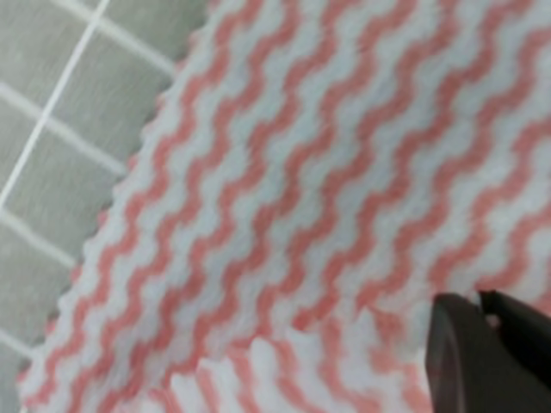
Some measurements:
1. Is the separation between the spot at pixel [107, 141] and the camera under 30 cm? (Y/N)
Y
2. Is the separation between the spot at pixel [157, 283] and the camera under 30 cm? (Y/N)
Y
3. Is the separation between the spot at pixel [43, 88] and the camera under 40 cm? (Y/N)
Y
